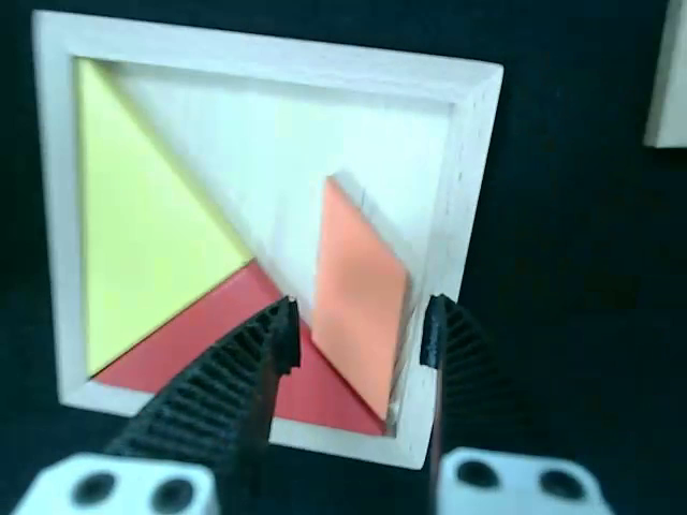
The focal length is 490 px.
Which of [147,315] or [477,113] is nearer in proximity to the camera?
[477,113]

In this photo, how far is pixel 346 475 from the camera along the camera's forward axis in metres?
0.173

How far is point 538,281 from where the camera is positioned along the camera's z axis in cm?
14.8

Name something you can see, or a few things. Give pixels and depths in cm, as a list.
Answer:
- yellow triangle [140, 215]: 15.2 cm
- wooden tray [269, 48]: 13.6 cm

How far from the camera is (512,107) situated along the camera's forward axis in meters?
0.135

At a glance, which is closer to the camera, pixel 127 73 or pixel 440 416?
pixel 440 416

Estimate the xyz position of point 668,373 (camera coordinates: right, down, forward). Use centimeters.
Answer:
(10.3, 3.8, 15.1)

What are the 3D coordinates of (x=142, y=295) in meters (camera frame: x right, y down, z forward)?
(-0.063, 0.015, 0.158)

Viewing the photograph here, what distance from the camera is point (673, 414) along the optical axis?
15.5 cm

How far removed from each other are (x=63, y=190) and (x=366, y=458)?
0.131 m

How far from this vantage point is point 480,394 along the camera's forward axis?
0.094 metres

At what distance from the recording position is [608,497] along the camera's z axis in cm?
16.5

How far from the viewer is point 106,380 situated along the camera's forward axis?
16.8cm

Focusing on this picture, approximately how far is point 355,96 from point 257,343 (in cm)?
7.4

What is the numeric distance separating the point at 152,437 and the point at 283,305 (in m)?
0.049

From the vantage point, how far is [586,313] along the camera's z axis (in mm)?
149

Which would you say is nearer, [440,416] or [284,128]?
[440,416]

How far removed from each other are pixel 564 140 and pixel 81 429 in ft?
0.620
